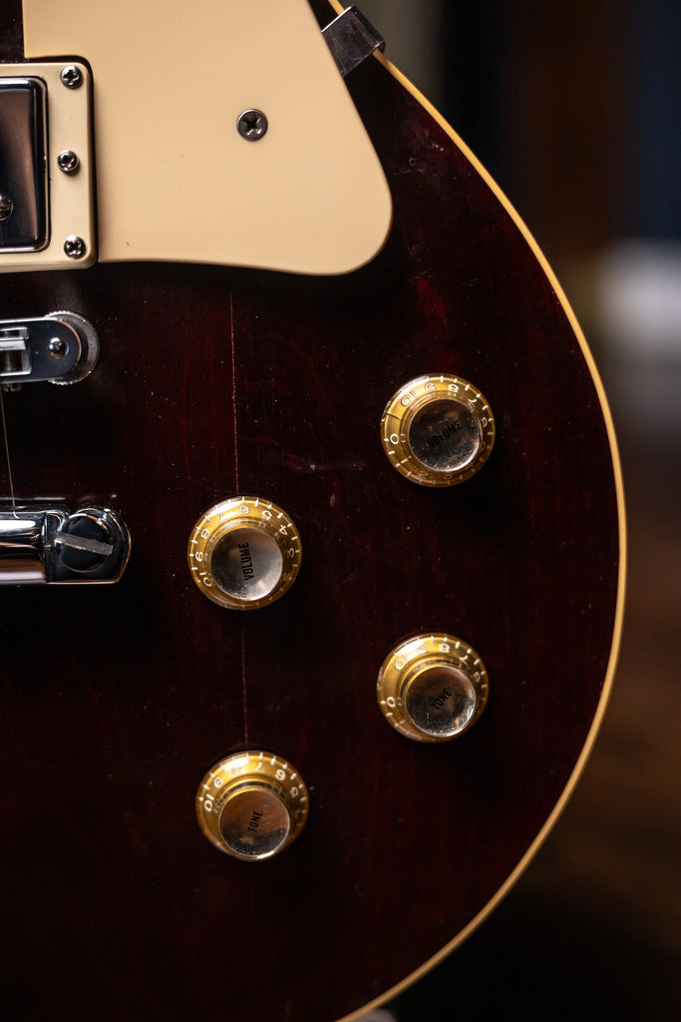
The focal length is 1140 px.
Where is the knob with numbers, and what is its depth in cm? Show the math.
Pixel: (438, 430)
Opposite edges: (381, 436), (494, 423)
Apparent span = √((494 − 381)² + (436 − 423)²) = 114 px
True span ≈ 2.7 cm
Depth = focal length × true span / apparent span = 1140 × 2.7 / 114 = 27.0 cm
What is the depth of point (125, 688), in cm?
28.1
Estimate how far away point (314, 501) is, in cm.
27.6
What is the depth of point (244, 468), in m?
0.274
